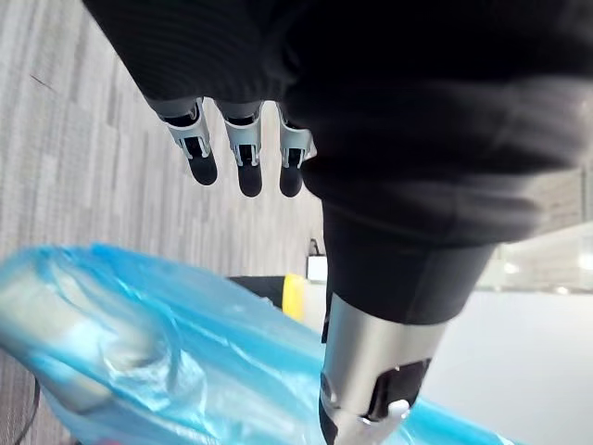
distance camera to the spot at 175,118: 12.5cm
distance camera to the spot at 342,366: 8.0cm
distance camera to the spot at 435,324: 7.1cm
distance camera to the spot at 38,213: 59.5cm
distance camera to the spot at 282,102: 6.9cm
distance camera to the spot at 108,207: 75.4cm
